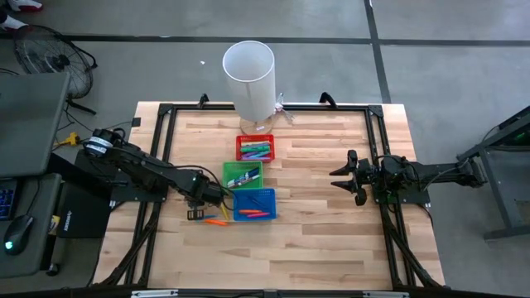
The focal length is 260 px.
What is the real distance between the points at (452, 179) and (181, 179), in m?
0.884
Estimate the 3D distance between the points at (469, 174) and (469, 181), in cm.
5.1
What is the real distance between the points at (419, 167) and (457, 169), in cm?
11.7
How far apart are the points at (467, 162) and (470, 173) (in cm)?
3.6
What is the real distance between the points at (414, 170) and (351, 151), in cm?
20.2
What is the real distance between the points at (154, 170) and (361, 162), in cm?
61.1
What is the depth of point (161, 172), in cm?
72.0
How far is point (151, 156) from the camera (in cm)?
70.3
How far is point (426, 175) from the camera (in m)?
0.842
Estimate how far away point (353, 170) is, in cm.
89.9
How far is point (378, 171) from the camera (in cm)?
85.7
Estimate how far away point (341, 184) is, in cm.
87.1
